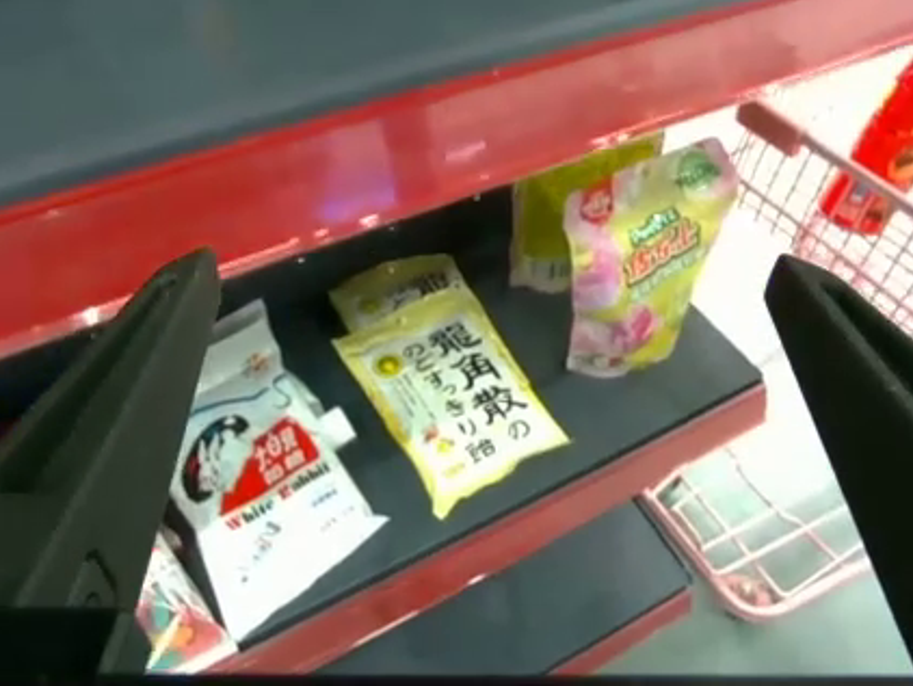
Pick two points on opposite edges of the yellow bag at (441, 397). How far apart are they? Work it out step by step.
Physical size ~ 13.1 cm
Edges: (391, 428), (511, 355)
Apparent size = sqrt((511 - 391)**2 + (428 - 355)**2) = 140 px
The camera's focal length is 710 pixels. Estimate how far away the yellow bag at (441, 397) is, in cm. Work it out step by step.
Depth = focal length * physical size / apparent size = 710 * 13.1 / 140 = 66.4 cm
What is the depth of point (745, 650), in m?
0.999
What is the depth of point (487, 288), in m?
0.734
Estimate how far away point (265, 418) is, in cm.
57.7
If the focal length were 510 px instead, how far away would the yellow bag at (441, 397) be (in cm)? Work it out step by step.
Depth = focal length * physical size / apparent size = 510 * 13.1 / 140 = 47.7 cm
